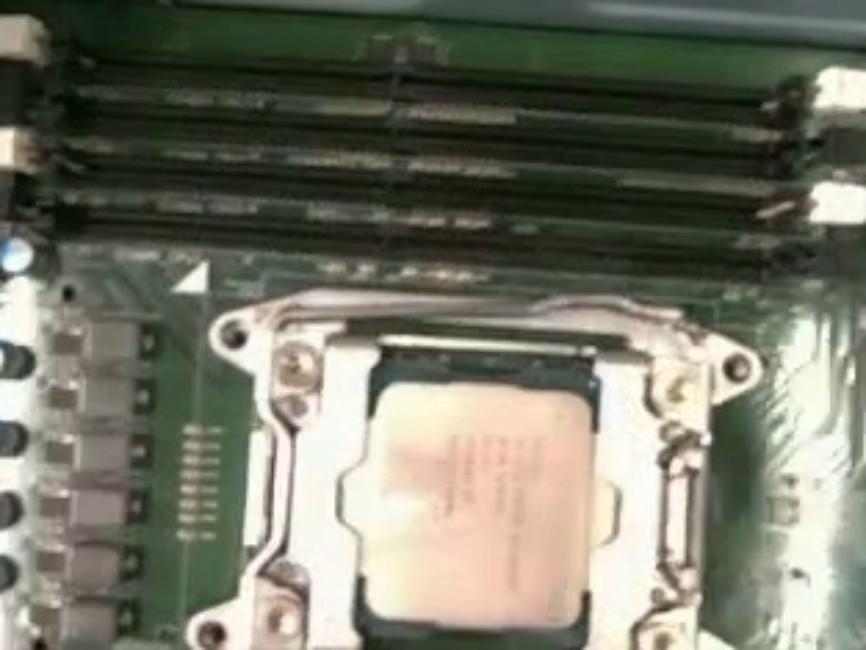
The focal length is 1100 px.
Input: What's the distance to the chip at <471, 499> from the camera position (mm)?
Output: 197 millimeters, roughly.
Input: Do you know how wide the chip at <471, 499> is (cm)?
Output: Just about 4.5 centimeters.
